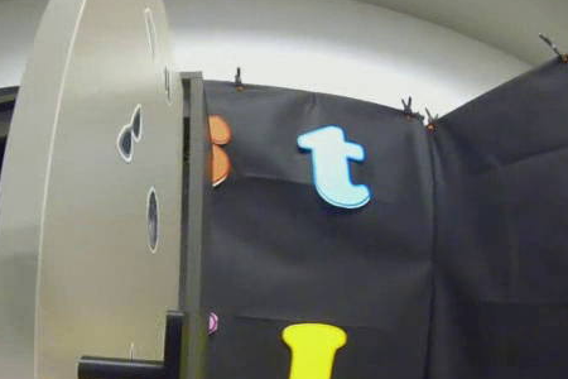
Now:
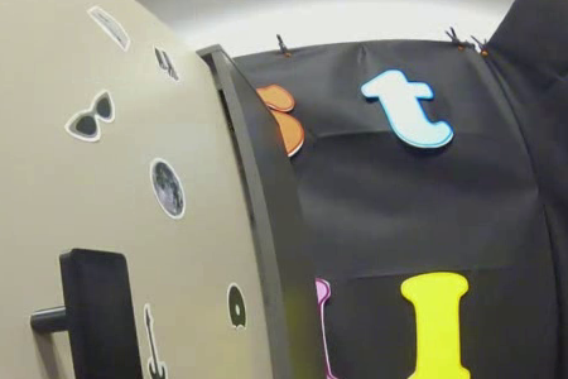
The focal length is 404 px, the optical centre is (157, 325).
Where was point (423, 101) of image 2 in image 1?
[352, 162]
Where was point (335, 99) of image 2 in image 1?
[269, 142]
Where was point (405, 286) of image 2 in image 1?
[287, 331]
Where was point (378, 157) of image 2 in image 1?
[292, 206]
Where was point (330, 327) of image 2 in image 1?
[211, 359]
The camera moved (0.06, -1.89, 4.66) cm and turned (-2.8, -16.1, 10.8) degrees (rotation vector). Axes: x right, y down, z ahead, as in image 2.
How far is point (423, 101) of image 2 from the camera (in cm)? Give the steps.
Match in image 1: (352, 162)
Lens distortion: too large to triangulate
Depth by eye ≈ 70.7 cm
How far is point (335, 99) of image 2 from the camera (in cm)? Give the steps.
Match in image 1: (269, 142)
Lens distortion: too large to triangulate
Depth by eye ≈ 80.7 cm
